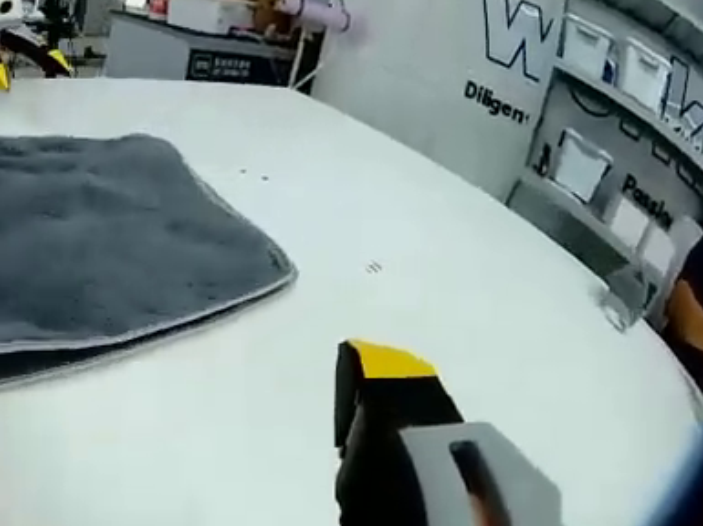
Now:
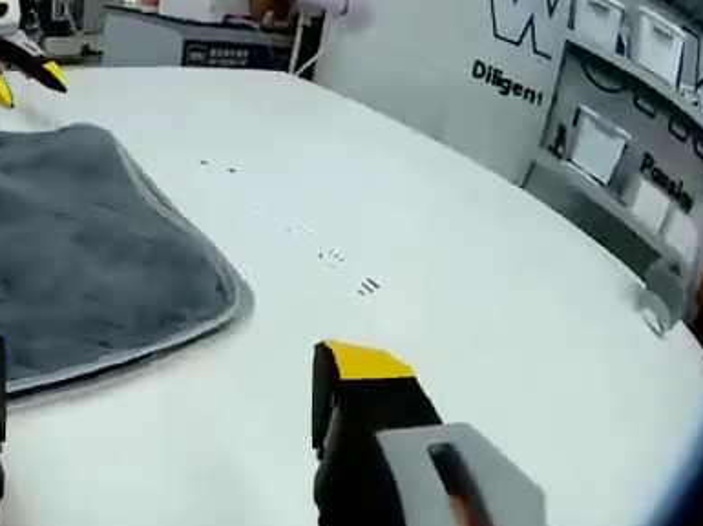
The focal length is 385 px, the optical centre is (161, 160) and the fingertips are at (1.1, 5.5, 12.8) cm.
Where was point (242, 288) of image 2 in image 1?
[291, 264]
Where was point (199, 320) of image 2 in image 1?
[258, 286]
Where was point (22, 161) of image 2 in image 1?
[105, 164]
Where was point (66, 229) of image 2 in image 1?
[157, 219]
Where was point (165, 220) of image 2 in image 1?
[225, 213]
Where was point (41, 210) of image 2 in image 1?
[134, 205]
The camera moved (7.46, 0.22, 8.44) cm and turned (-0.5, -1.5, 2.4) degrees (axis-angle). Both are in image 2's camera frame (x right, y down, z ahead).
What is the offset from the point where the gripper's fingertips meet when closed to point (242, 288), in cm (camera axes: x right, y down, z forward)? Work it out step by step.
Same point in image 1: (291, 264)
Lens distortion: too large to triangulate
Depth by eye ≈ 23.4 cm
Right of the camera ≈ 5.2 cm
Down from the camera ≈ 8.2 cm
From the fingertips = (right, down, depth) - fingertips = (5.2, 8.2, 23.4) - (1.1, 5.5, 12.8) = (4.1, 2.7, 10.6) cm
Would the fingertips close on that exact spot? no
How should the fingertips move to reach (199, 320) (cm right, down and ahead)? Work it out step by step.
Same point in image 1: (258, 286)
Lens distortion: too large to triangulate
Depth by eye ≈ 20.8 cm
Right of the camera ≈ 2.2 cm
Down from the camera ≈ 9.2 cm
From the fingertips = (right, down, depth) - fingertips = (2.2, 9.2, 20.8) - (1.1, 5.5, 12.8) = (1.1, 3.7, 8.0) cm
Would the fingertips close on that exact spot? no
